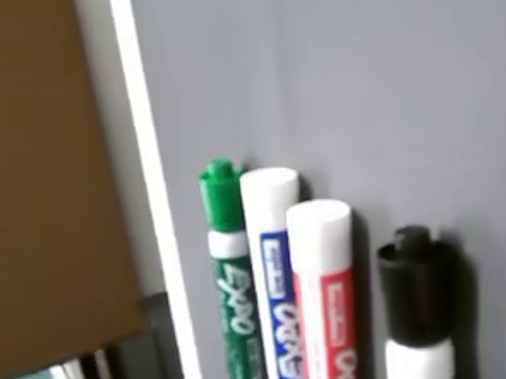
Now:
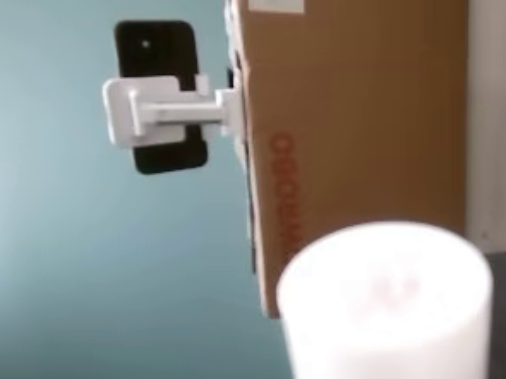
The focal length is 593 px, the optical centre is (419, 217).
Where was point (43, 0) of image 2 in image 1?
out of view
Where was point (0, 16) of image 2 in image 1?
out of view
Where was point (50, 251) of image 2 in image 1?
out of view
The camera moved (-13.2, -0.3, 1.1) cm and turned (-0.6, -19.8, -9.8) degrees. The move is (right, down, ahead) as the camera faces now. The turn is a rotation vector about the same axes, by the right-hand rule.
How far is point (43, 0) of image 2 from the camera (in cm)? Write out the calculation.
Same point in image 1: out of view, so can't triangulate
Depth by eye ~ 215.5 cm
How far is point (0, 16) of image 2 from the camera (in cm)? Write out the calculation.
Same point in image 1: out of view, so can't triangulate
Depth by eye ~ 213.5 cm
